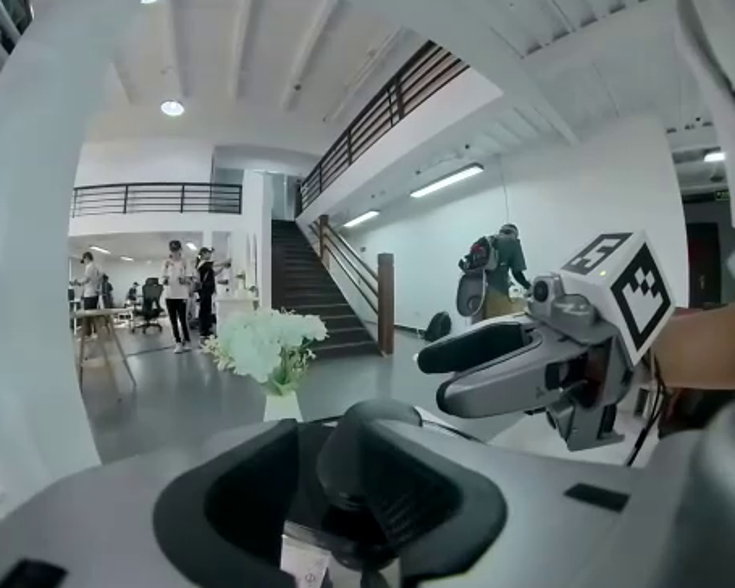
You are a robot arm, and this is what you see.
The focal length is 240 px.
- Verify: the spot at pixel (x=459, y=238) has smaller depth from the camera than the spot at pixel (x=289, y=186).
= Yes.
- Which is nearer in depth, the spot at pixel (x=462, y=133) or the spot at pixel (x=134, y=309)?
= spot at pixel (x=462, y=133)
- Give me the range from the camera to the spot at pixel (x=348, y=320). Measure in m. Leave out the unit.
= 3.42
